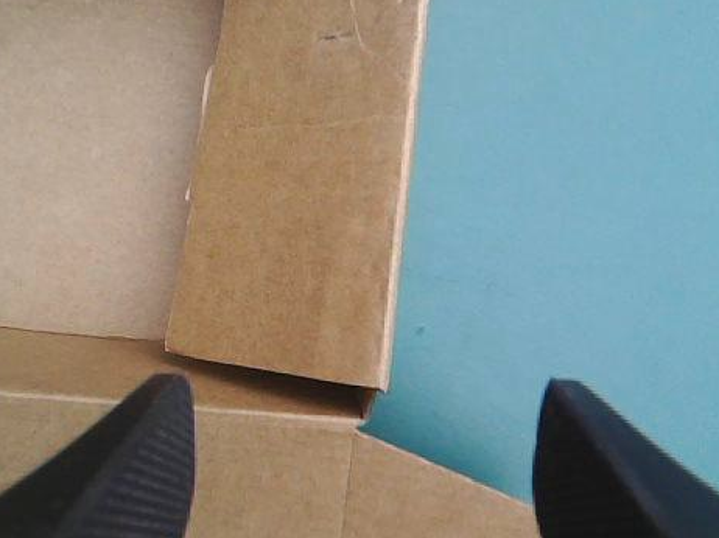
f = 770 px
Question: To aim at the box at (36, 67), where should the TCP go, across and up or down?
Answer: left 14.6cm, up 1.9cm

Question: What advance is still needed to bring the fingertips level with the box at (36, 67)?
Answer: 24.7cm

